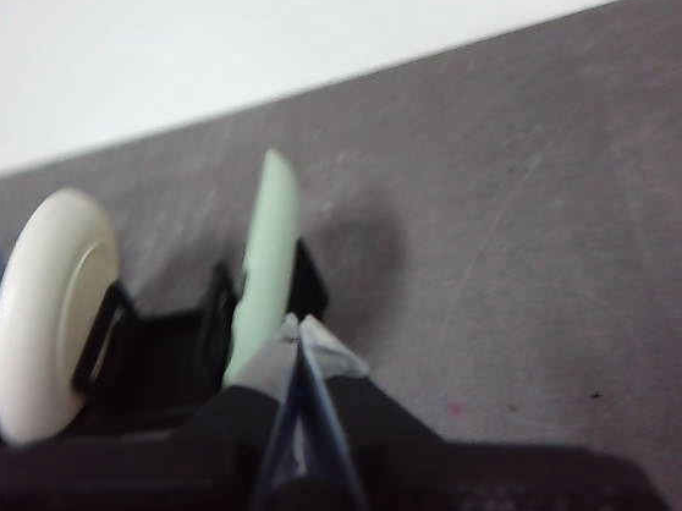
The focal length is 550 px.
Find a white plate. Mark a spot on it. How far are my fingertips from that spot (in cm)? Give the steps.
Where the fingertips would meet: at (300, 334), depth ≈ 13.4 cm
White plate: at (61, 269), depth ≈ 37.5 cm
Ahead = object depth - fingertip depth = 37.5 - 13.4 = 24.1 cm
Right of the fingertips ≈ -16.2 cm
Down from the fingertips ≈ 0.2 cm
Distance = √(ahead² + right² + down²) = √(24.1² + (-16.2)² + 0.2²) = 29.0 cm
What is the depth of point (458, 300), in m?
0.446
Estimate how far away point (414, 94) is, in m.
0.685
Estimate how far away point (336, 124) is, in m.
0.698
